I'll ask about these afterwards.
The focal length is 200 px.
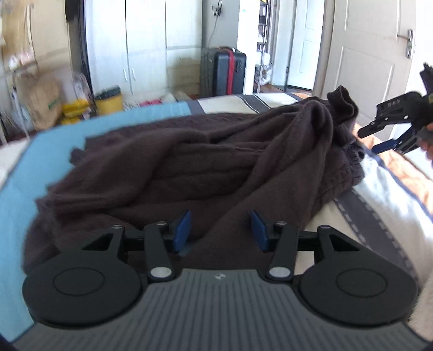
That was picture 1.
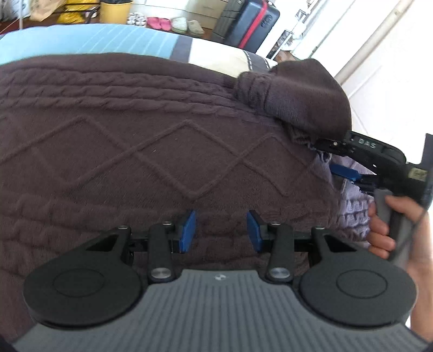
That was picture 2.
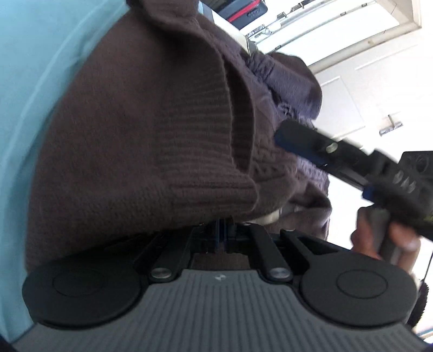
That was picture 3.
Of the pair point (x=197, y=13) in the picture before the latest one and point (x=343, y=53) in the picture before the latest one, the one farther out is point (x=343, y=53) in the picture before the latest one.
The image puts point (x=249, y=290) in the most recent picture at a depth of 2.2 inches.
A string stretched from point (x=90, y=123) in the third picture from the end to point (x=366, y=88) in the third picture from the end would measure 70.1 inches.
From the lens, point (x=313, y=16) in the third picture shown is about 68.5 inches away.
